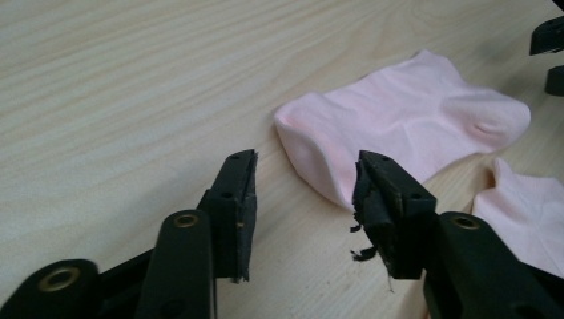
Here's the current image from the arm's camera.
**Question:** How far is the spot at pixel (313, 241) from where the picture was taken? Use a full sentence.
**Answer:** The spot at pixel (313, 241) appears at a camera distance of 5.7 in.

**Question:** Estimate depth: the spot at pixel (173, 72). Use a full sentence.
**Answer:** Looking through the camera, the spot at pixel (173, 72) is about 6.2 in away.

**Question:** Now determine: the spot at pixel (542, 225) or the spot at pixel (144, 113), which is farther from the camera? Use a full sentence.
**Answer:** Comparing the spot at pixel (542, 225) with the spot at pixel (144, 113), the object at greater depth is the spot at pixel (542, 225).

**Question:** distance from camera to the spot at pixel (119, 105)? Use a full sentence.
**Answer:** The z-distance from the camera to the spot at pixel (119, 105) is 5.6 in.

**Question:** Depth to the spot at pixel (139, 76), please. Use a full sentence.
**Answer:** From where the picture was taken, the spot at pixel (139, 76) is about 5.9 in away.

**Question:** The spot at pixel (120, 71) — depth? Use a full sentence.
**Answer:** Seen from the camera, the spot at pixel (120, 71) lies at a depth of 5.9 in.

